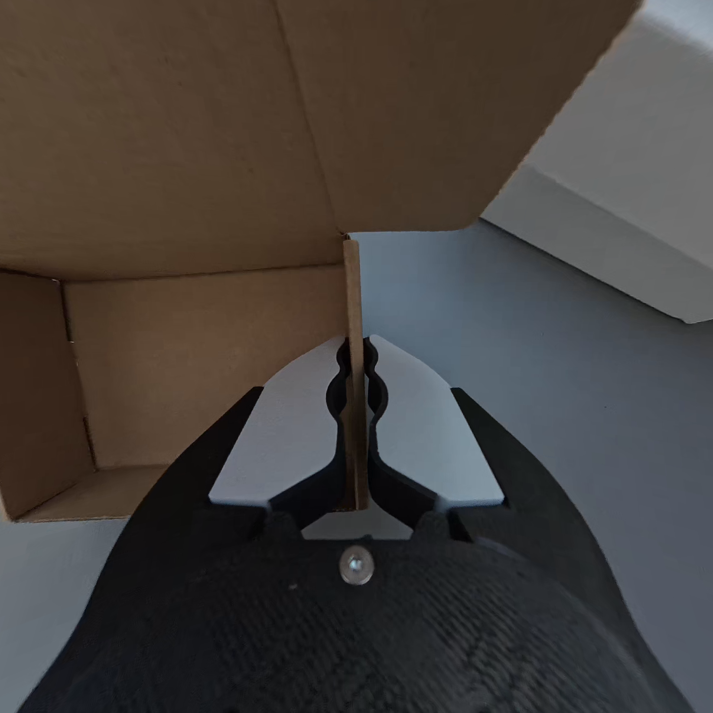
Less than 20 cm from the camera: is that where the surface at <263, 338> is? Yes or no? Yes
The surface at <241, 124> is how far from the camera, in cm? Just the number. 5.1
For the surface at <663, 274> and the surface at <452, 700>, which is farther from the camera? surface at <663, 274>
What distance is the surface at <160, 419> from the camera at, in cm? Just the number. 15.4
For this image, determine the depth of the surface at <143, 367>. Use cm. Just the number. 15.1
